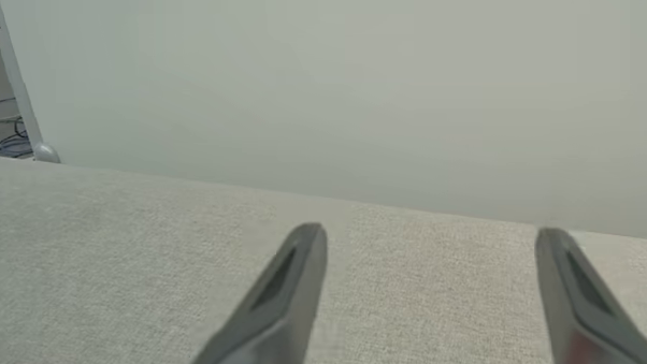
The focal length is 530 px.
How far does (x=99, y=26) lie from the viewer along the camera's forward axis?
762mm

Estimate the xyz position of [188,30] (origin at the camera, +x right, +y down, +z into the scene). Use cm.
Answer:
(-16.9, -19.4, 71.3)

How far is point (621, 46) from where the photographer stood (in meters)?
0.517

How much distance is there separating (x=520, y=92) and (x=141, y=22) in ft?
1.629

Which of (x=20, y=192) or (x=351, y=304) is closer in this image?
(x=351, y=304)

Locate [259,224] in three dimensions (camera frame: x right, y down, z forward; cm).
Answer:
(-5.0, 3.5, 44.3)

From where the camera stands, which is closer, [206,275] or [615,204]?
[206,275]

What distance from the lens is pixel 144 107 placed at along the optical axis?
2.635 ft

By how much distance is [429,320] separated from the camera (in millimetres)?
324

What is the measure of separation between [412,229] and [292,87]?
1.067 ft

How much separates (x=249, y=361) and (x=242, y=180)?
0.726 meters

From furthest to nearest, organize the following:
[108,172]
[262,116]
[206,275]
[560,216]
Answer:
[262,116], [560,216], [108,172], [206,275]

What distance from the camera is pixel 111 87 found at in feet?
2.646

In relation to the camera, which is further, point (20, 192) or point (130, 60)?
point (130, 60)

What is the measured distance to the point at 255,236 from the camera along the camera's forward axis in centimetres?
42.2

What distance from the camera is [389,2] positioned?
594 millimetres

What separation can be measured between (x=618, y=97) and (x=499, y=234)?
25.7 cm

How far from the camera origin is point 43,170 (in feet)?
1.845

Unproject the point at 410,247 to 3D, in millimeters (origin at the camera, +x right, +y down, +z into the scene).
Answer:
(68, 51, 405)

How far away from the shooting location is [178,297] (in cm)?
35.7

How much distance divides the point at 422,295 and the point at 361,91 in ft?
1.201

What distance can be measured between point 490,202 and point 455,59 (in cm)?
19.3

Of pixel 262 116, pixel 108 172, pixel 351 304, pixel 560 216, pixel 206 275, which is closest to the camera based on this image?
pixel 351 304
